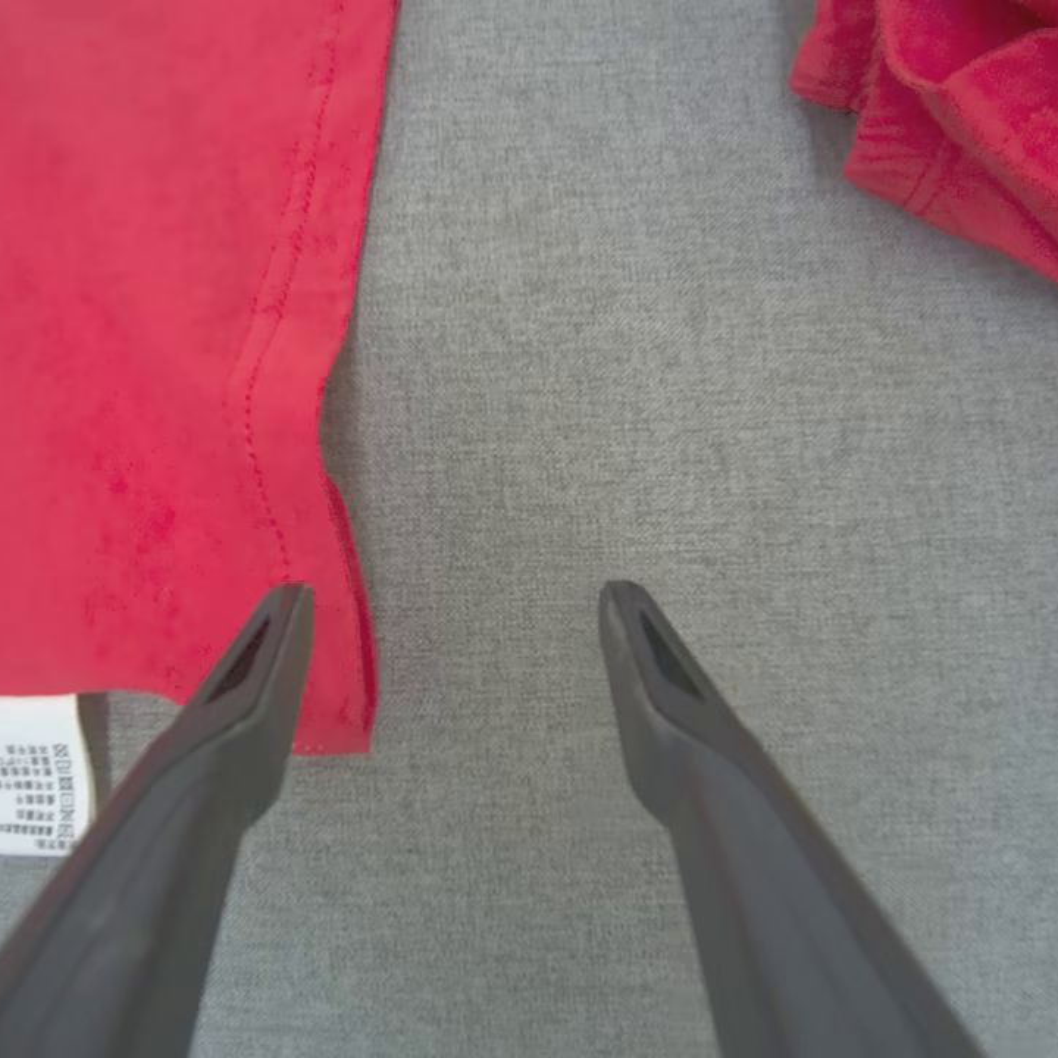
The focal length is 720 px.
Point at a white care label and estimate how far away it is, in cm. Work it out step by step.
Position in the image: (24, 772)
Edges: (28, 698), (28, 857)
Size in pixels = 857 - 698 = 159 px
True size ≈ 3.1 cm
Depth = focal length · true size / size in pixels = 720 · 3.1 / 159 = 14.0 cm
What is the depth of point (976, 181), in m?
0.121
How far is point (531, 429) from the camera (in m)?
0.140
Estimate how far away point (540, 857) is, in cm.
13.3
